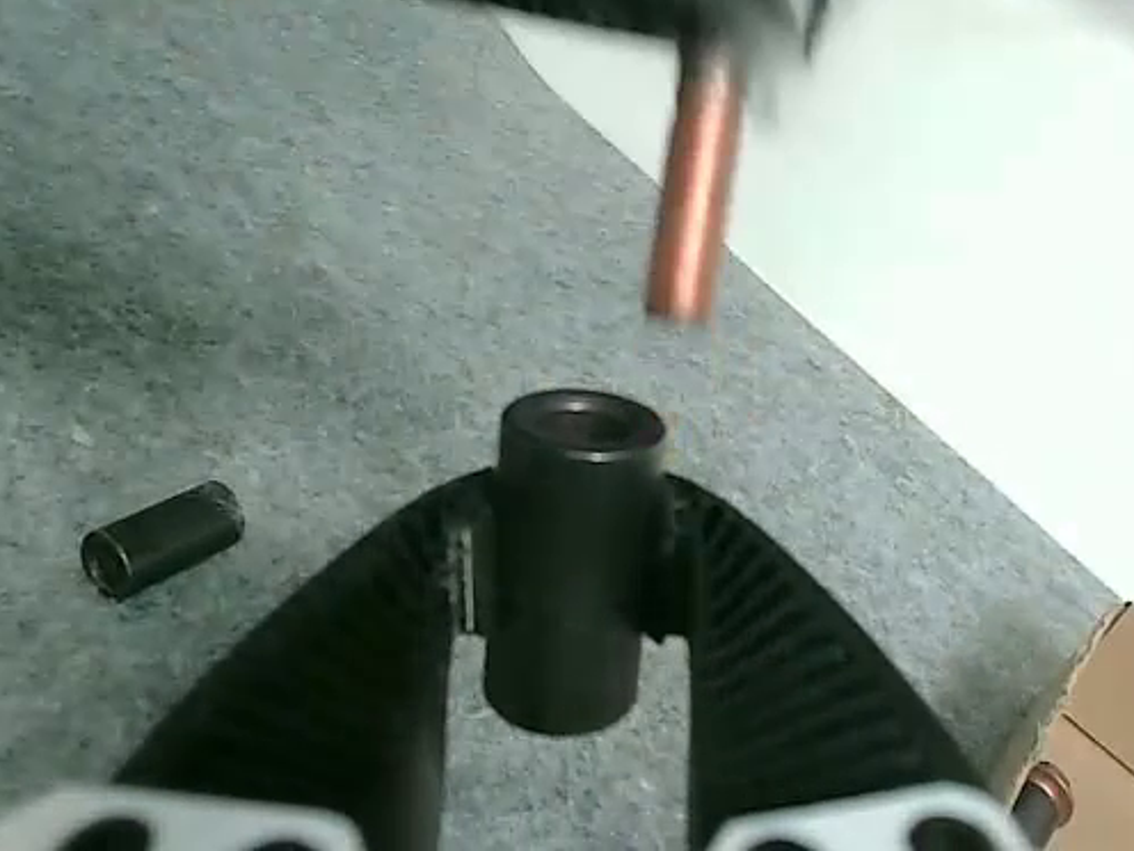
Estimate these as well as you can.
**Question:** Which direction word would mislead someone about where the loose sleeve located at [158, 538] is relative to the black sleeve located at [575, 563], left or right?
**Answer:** Right.

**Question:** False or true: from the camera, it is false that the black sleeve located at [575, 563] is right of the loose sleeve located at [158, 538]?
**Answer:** False.

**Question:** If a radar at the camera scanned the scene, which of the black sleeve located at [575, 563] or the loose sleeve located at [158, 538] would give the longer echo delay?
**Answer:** The loose sleeve.

